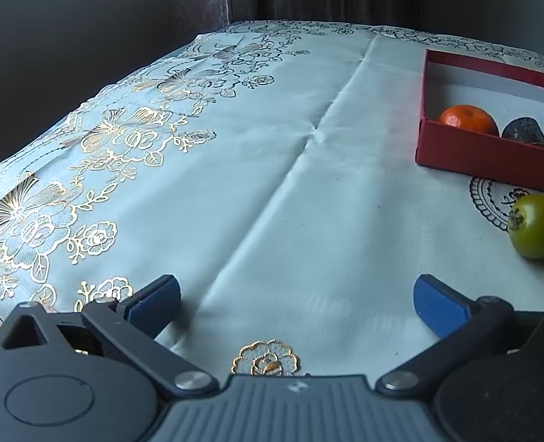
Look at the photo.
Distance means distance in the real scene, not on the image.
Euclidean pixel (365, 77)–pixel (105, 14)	61.6 centimetres
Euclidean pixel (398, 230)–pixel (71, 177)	23.4 centimetres
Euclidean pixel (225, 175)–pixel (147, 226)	6.2 centimetres
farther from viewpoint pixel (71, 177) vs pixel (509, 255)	pixel (71, 177)
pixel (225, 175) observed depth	23.0 centimetres
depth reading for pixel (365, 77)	34.4 centimetres
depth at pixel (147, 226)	19.7 centimetres
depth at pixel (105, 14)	61.6 centimetres
